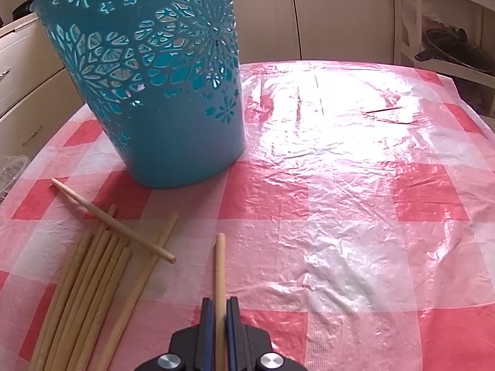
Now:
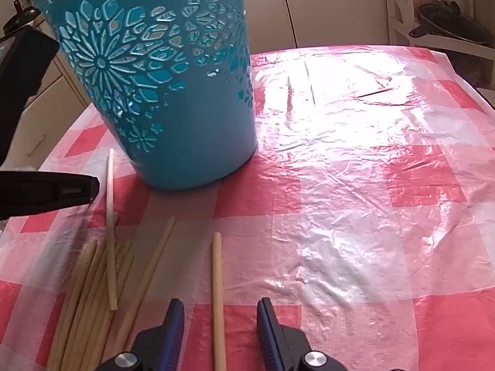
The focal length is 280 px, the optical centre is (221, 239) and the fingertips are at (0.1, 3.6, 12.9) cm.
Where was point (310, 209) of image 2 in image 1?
[317, 217]
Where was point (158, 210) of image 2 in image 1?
[156, 207]
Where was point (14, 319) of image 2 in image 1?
out of view
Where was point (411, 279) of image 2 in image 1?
[415, 292]
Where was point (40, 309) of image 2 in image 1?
[27, 300]
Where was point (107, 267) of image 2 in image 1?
[102, 261]
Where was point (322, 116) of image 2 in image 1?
[331, 128]
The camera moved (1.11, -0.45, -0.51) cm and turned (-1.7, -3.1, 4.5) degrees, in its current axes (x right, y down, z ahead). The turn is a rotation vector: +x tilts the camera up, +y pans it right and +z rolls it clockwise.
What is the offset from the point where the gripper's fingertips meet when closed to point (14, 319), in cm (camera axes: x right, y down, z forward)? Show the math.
Same point in image 1: out of view, so can't triangulate
Depth: about 17.4 cm
Right of the camera: about -16.8 cm
Down from the camera: about 6.5 cm
Offset = (right, down, depth) - fingertips = (-16.8, 6.5, 17.4) - (0.1, 3.6, 12.9) = (-16.9, 2.9, 4.5) cm
If I closed now, would that point be between the fingertips? no
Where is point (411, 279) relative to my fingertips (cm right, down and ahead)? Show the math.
Same point in image 1: (415, 292)
Lens distortion: too large to triangulate
Depth: about 11.2 cm
Right of the camera: about 9.2 cm
Down from the camera: about 1.9 cm
Offset = (right, down, depth) - fingertips = (9.2, 1.9, 11.2) - (0.1, 3.6, 12.9) = (9.1, -1.7, -1.7) cm
If I closed now, would that point be between the fingertips? no
